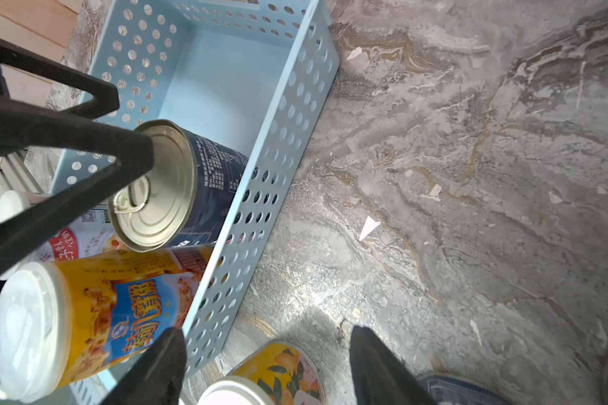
Estimate how far from the lens the light blue basket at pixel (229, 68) is. Measure in m.
Answer:
0.290 meters.
Estimate how far from the lens the blue-labelled can at pixel (168, 210) is. Measure in m.
Answer:
0.158 meters.
Should the jaws be shifted right to match up with the light blue basket? Reply YES or NO.
Answer:
NO.
Q: in the gripper's own frame, how should the end effector translate to align with the blue-labelled can at pixel (168, 210)? Measure in m.
Answer:
Left: 0.059 meters; up: 0.005 meters.
